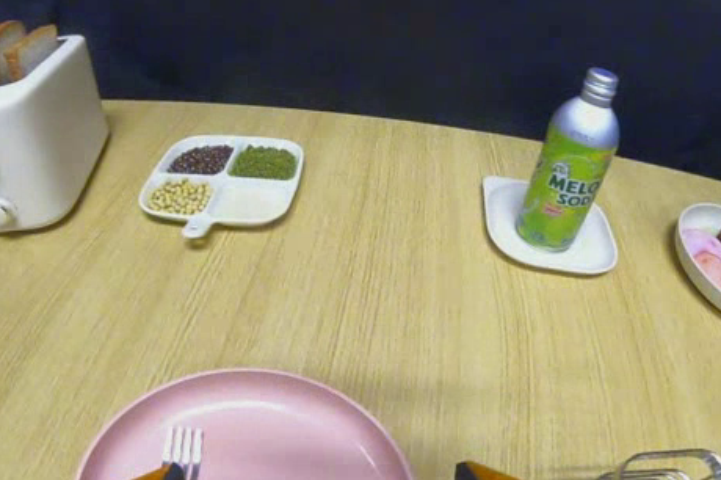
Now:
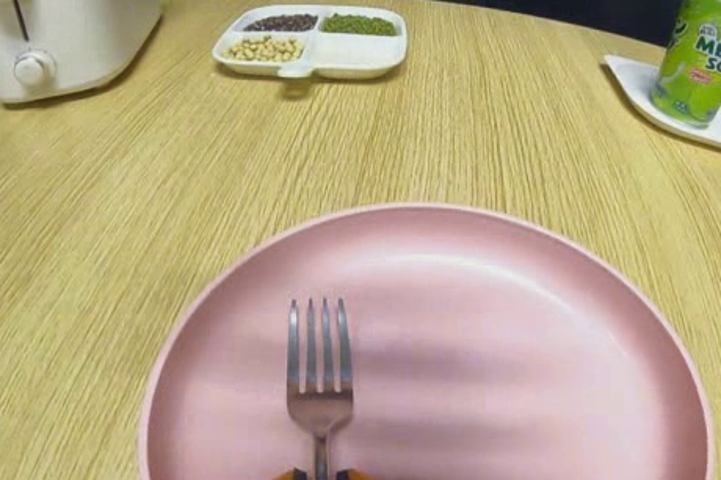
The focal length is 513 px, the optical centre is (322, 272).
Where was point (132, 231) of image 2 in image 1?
[73, 365]
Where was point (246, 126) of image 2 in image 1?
[158, 276]
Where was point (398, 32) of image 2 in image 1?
[295, 171]
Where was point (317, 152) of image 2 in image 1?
[204, 303]
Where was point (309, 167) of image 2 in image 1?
[196, 317]
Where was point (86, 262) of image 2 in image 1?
[44, 387]
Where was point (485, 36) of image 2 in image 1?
[380, 162]
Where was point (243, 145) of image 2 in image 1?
[153, 295]
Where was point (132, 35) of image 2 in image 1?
[79, 172]
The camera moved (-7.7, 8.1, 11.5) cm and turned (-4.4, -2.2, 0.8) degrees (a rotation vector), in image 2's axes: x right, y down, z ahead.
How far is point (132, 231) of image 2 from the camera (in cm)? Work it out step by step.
In image 1: (73, 365)
Lens distortion: too large to triangulate
Estimated depth: about 25.3 cm
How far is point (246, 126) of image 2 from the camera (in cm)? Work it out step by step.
In image 1: (158, 276)
Lens distortion: too large to triangulate
Estimated depth: about 32.3 cm
